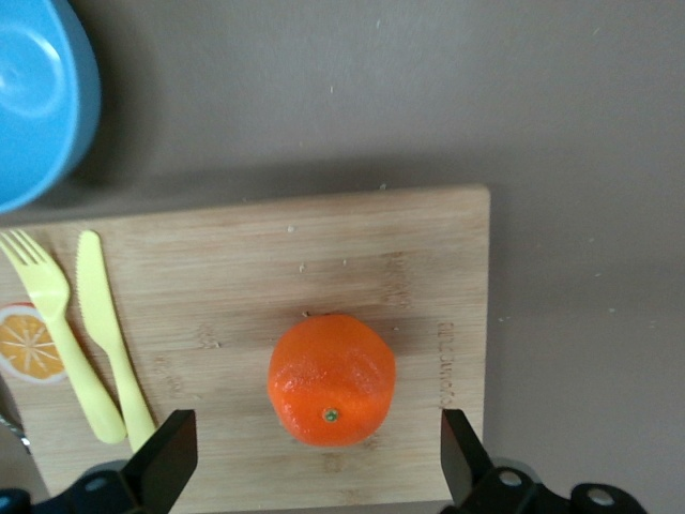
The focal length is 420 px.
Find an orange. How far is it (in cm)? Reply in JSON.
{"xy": [330, 379], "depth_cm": 21.5}
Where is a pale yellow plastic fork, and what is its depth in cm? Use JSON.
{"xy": [54, 333], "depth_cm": 25.7}
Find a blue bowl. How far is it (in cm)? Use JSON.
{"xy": [37, 96], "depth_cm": 21.5}
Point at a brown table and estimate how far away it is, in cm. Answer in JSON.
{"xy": [428, 96], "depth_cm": 22.9}
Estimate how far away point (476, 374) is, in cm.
27.5
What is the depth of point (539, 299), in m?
0.27
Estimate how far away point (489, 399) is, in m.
0.30
